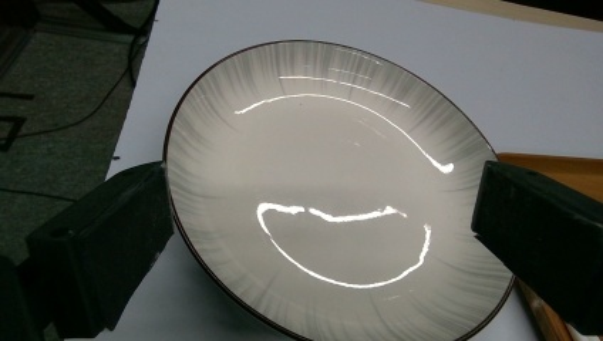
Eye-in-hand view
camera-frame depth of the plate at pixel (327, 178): 176mm
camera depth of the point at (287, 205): 160mm
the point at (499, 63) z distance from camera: 310mm
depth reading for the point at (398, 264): 154mm
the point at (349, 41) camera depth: 269mm
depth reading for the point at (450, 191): 184mm
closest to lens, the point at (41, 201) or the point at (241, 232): the point at (241, 232)
